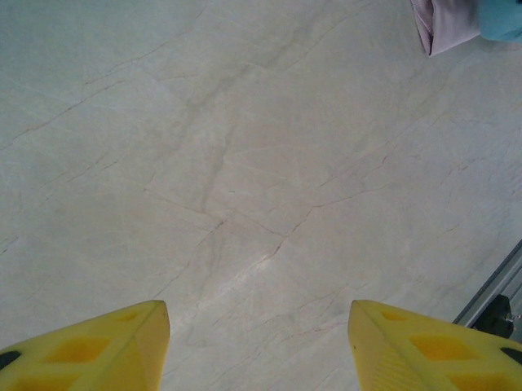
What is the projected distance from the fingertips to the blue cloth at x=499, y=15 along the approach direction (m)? Around 0.269 m to go.
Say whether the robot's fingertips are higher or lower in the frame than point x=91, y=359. In the frame, the robot's fingertips appear higher than point x=91, y=359.
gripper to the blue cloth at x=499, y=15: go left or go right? Going by the photo, right.
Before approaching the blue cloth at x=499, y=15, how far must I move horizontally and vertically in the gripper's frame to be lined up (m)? Move the gripper 0.225 m right and 0.094 m up.
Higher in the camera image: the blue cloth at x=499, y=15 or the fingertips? In the camera image, the blue cloth at x=499, y=15 appears higher than the fingertips.
